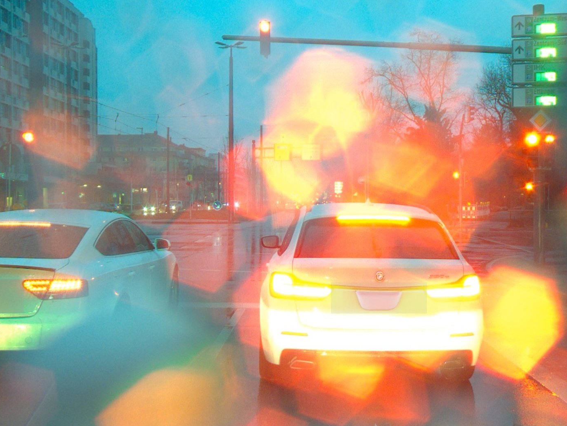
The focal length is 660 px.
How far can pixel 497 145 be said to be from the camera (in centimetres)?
1629

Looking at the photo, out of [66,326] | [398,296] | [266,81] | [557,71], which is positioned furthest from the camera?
[266,81]

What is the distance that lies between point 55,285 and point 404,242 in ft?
8.83

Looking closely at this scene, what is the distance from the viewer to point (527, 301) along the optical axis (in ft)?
15.7

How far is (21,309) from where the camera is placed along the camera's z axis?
5.18 metres

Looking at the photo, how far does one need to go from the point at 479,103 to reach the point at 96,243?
41.4 feet

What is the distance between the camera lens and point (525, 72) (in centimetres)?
1589

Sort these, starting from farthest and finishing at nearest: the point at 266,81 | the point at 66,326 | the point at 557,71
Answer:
1. the point at 266,81
2. the point at 557,71
3. the point at 66,326

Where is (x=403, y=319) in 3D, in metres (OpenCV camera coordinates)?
(0.88, 0.74, 4.81)

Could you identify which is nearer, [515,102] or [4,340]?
[4,340]

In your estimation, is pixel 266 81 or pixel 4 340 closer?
pixel 4 340

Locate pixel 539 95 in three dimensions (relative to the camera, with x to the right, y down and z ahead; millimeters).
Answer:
(6288, -2746, 15830)

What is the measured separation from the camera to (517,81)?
1596cm

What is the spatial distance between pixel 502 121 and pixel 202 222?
29.3 meters

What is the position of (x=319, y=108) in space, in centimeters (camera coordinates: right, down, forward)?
(373, -1033, 6862)

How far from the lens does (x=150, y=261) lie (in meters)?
7.22

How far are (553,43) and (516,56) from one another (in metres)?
0.91

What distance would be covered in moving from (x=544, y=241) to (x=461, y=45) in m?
12.4

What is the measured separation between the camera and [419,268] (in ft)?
15.8

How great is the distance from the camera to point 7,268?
5.18m

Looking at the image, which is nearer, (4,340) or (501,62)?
(4,340)

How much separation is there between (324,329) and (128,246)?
5.81ft

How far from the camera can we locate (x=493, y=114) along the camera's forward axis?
53.3 ft
